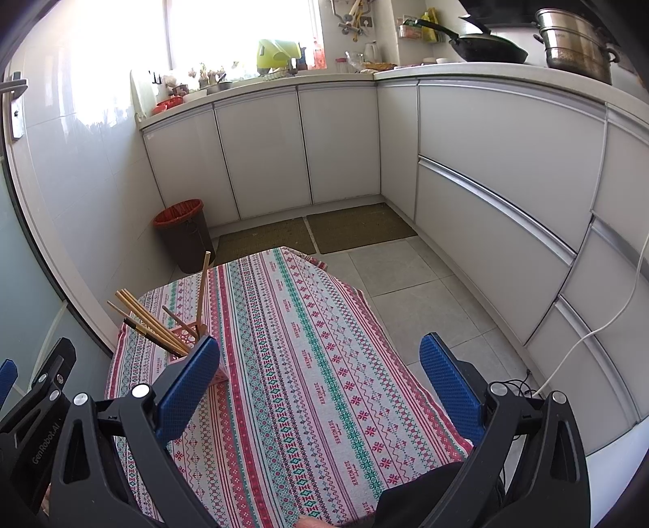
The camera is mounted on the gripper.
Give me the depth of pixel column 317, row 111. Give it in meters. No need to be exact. 1.05m
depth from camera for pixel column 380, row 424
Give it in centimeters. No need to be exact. 32cm
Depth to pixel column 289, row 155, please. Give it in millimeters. 1161mm
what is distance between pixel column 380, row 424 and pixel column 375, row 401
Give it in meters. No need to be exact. 0.04m
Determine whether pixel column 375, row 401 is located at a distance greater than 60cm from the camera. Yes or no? no
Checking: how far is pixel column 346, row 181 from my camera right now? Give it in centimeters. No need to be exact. 132cm
